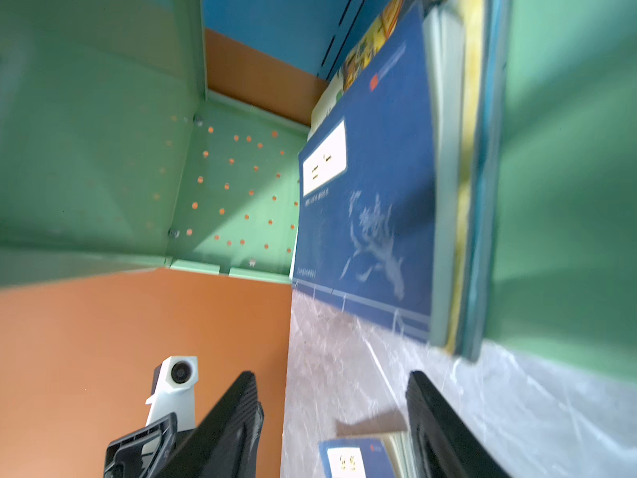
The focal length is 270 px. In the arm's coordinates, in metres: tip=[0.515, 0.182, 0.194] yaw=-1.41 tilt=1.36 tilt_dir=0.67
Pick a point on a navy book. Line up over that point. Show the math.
Navy book: pixel (367, 158)
Where the gripper would land: (604, 391)
Gap right in the picture ≈ 0.006 m (as if seen from straight overhead; perspective puts the point's pixel left of the landing spot)
Gap up in the picture ≈ 0.107 m
Picture right, in the arm's axes = (cos(yaw), sin(yaw)) = (cos(-1.41), sin(-1.41)) = (0.160, -0.987)
Picture up, in the arm's axes = (-sin(yaw), cos(yaw)) = (0.987, 0.160)
Move = gap right × picture right + gap up × picture up = 0.006 × (0.160, -0.987) + 0.107 × (0.987, 0.160) = (0.107, 0.011) m
New position = tip + move = (0.515, 0.182) + (0.107, 0.011) = (0.622, 0.193) m
Length of the move = √(0.107² + 0.011²) = 0.108 m
Lined up before moving (within 0.02 m)? 0.108 ≥ 0.02, so no
